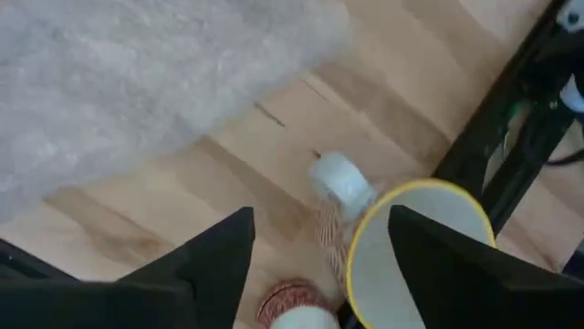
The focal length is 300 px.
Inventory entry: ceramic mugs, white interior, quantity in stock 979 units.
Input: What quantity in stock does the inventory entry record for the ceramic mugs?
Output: The inventory entry records 979 units in stock.
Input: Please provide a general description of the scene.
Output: The photo looks down on a light wooden surface, with dark gripper fingers visible along the lower edge. A pale, translucent sheet of packaging-like material lies at the upper left, and a white-interior mug with a yellowish rim is at the lower right. Black bar-like parts are visible on the right, and part of a reddish-brown patterned object appears at the bottom.
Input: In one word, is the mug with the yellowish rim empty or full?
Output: Empty
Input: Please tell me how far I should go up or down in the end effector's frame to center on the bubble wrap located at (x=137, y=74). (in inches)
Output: 1.7 in up
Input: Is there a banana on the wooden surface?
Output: No, there is no banana on the wooden surface.
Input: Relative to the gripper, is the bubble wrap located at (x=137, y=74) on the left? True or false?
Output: True
